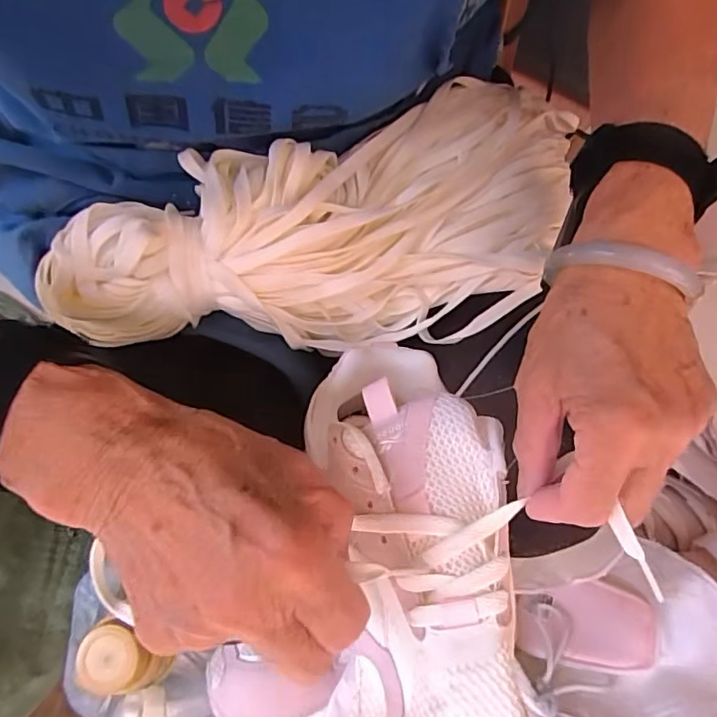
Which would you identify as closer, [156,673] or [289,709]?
[289,709]

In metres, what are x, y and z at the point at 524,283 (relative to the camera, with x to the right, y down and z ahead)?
(0.106, -0.047, 0.339)

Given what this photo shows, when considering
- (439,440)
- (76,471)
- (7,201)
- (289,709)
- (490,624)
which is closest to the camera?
(76,471)

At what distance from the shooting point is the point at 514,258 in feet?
1.085

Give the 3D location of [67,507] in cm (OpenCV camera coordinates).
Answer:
(-10.3, 5.3, 21.1)

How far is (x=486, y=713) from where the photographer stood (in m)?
0.214

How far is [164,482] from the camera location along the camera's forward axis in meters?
0.203

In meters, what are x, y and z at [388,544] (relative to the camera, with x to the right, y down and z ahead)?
(0.016, 0.086, 0.261)

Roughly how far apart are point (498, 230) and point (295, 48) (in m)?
0.153

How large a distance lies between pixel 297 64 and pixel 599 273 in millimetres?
181

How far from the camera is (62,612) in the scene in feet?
1.756

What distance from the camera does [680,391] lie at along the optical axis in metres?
0.204

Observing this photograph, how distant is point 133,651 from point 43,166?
0.304m

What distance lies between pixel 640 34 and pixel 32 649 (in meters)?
0.627

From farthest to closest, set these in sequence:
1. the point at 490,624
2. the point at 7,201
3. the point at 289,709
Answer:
the point at 7,201
the point at 289,709
the point at 490,624

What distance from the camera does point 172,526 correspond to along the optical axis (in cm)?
20.1

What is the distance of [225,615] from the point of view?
191 millimetres

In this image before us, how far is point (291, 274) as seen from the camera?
31.2cm

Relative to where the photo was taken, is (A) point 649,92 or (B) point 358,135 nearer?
(A) point 649,92

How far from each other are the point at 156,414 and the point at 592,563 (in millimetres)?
435

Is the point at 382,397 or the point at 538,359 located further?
the point at 382,397

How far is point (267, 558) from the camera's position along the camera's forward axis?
0.192m

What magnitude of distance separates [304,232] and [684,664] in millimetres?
438
